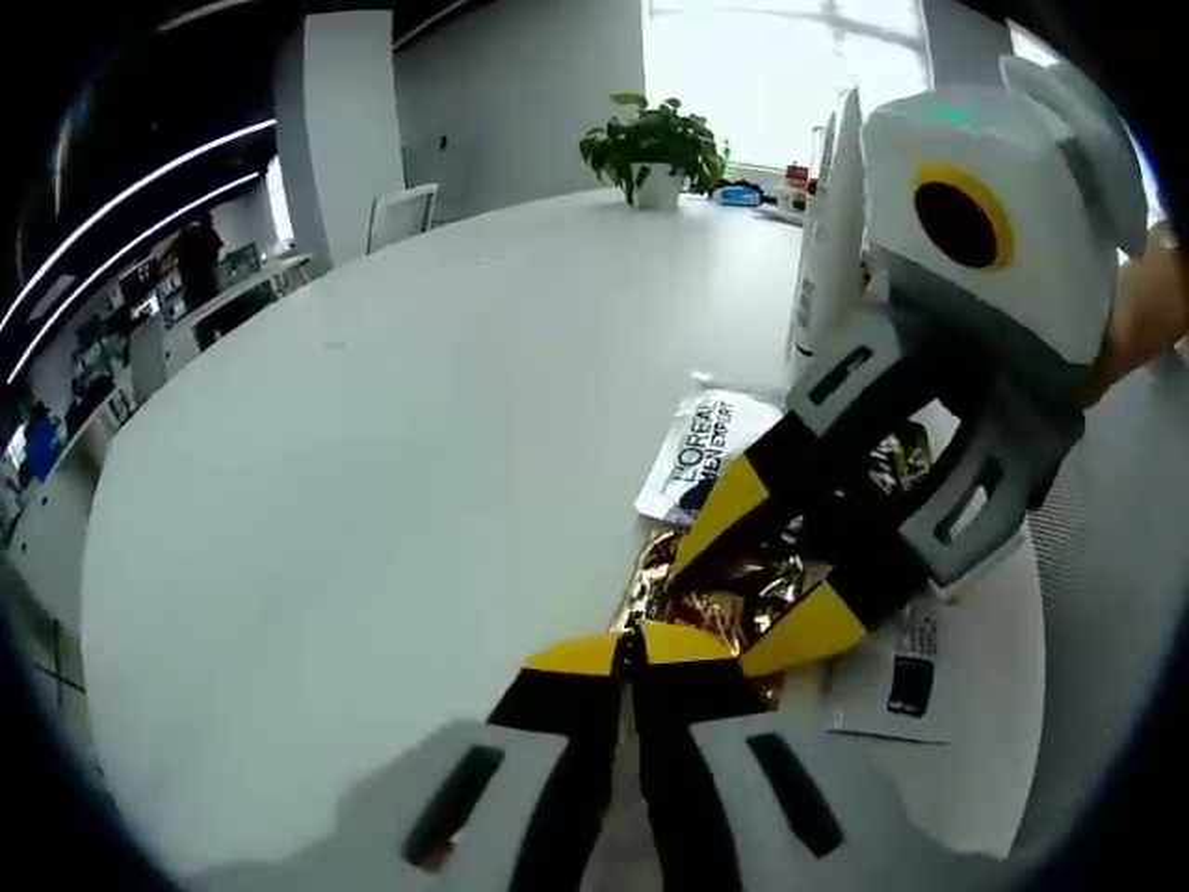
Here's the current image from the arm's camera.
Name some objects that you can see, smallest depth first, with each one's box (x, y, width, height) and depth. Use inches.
1. white tube: [790, 89, 74, 286]; 6.5 in
2. green potted plant: [580, 93, 145, 117]; 29.1 in
3. white chair: [366, 184, 72, 71]; 36.3 in
4. blue small object: [715, 184, 47, 24]; 39.9 in

